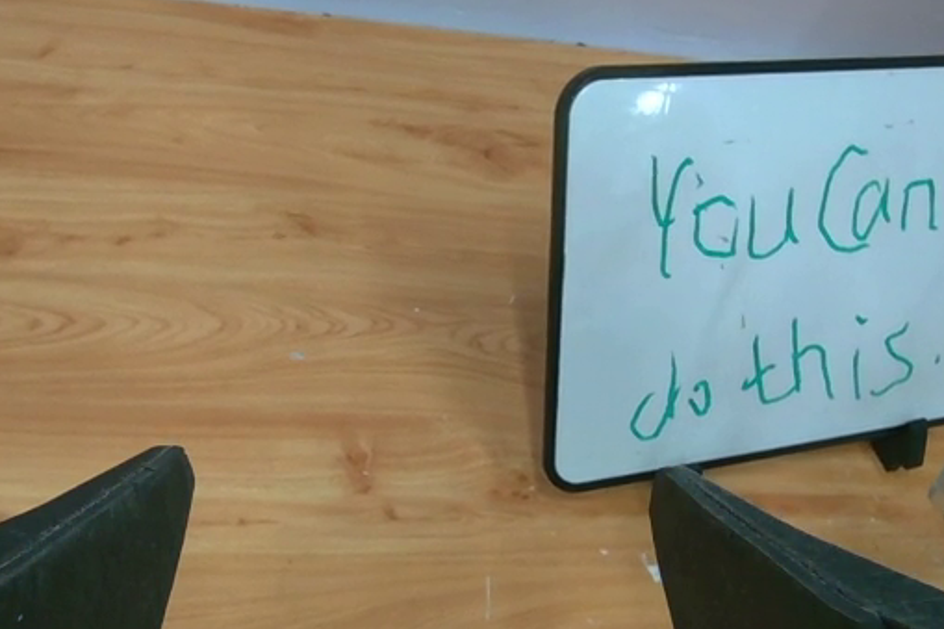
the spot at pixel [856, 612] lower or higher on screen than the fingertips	lower
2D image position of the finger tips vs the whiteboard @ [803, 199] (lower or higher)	lower
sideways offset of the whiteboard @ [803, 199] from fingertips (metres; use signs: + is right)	0.19
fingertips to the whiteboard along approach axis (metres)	0.24
